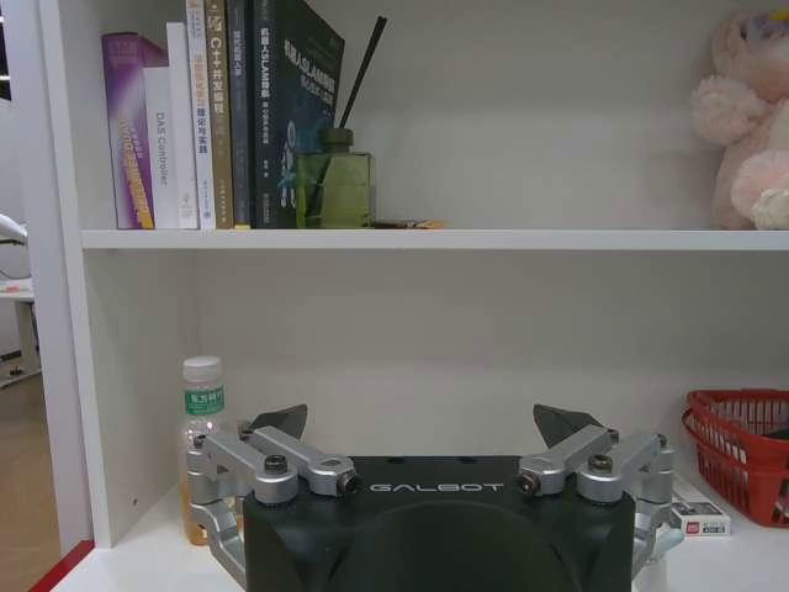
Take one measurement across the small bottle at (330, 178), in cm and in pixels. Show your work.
Real size ≈ 9.1 cm
Edges: (296, 178), (372, 178)
Size in the image = 372 − 296 = 76 px
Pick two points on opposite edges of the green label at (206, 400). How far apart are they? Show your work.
Real size ≈ 4.1 cm
Edges: (185, 403), (224, 399)
Size in the image = √((224 − 185)² + (403 − 399)²) = 39 px
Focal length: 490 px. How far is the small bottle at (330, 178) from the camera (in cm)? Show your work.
Depth = focal length × real size ÷ size in the image = 490 × 9.1 ÷ 76 = 58.7 cm
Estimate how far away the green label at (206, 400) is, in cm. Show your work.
Depth = focal length × real size ÷ size in the image = 490 × 4.1 ÷ 39 = 51.5 cm
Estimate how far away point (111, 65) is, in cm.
51.2
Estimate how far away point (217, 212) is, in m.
0.524
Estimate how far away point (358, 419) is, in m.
0.750
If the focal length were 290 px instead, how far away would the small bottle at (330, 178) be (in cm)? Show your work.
Depth = focal length × real size ÷ size in the image = 290 × 9.1 ÷ 76 = 34.7 cm
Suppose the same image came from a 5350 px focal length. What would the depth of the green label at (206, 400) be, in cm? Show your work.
Depth = focal length × real size ÷ size in the image = 5350 × 4.1 ÷ 39 = 562.4 cm
